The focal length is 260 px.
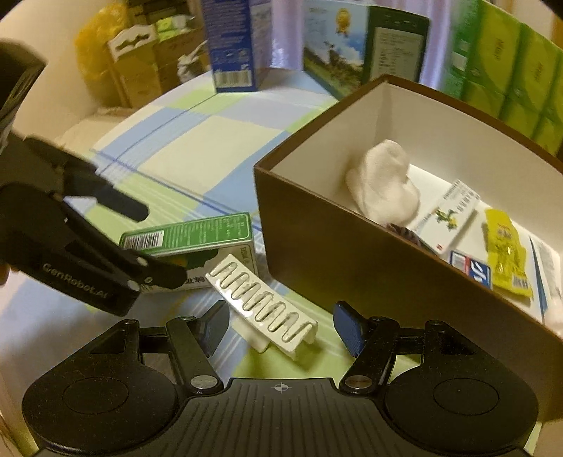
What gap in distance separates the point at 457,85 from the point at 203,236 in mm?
380

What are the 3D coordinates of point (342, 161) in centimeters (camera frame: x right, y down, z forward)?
(6.0, -7.9, 24.3)

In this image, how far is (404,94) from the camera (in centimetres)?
24.9

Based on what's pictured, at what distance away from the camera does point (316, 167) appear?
198mm

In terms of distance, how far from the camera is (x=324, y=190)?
23.7cm

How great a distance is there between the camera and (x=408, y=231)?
0.218m

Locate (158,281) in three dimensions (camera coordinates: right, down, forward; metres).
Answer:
(-0.074, 0.023, 0.145)

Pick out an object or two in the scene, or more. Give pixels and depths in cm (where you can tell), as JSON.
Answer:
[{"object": "small blue-and-red packet", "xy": [470, 269]}, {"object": "yellow sachet", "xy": [505, 254], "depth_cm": 20.9}, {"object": "white blister tray", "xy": [262, 304], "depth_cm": 16.8}, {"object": "white sock", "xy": [383, 183], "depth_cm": 24.5}]

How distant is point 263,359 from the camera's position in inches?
7.32

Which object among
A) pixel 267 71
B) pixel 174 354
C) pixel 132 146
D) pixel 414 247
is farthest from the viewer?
pixel 267 71

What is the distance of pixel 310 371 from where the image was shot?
179 millimetres

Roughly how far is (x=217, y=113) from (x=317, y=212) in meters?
0.382

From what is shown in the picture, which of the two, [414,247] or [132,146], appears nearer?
[414,247]

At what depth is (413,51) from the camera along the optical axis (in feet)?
0.961

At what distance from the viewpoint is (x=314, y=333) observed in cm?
16.1

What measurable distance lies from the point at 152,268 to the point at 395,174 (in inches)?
9.40

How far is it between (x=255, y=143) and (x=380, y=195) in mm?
194

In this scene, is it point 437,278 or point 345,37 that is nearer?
point 437,278
